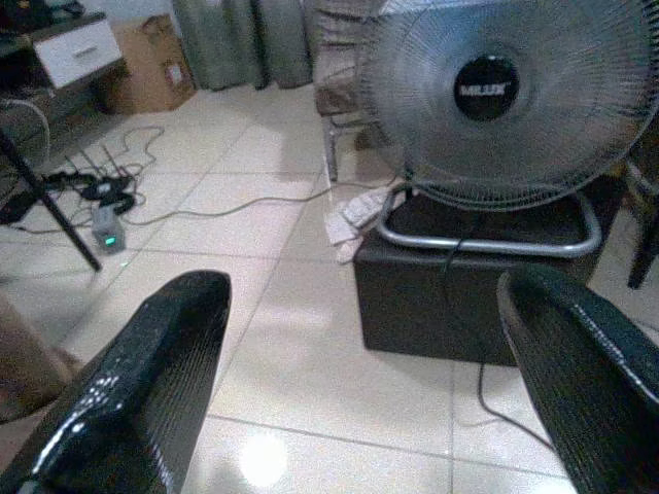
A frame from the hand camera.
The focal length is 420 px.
depth of the surface at [540, 117] = 65.0 cm
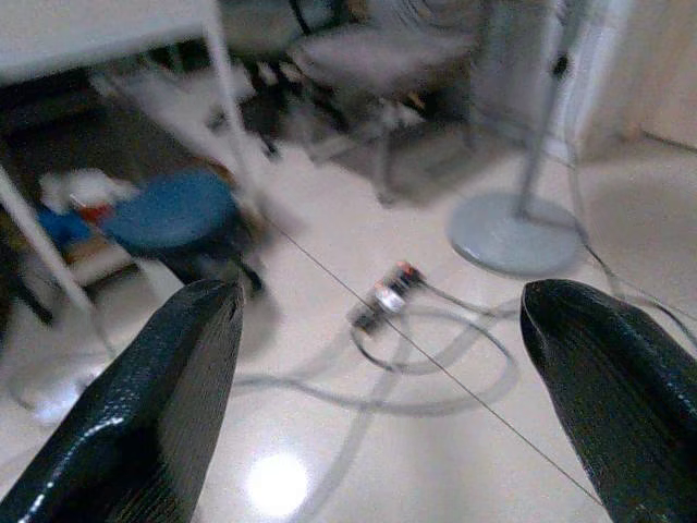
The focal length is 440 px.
depth of the surface at [618, 494] = 7.2 cm
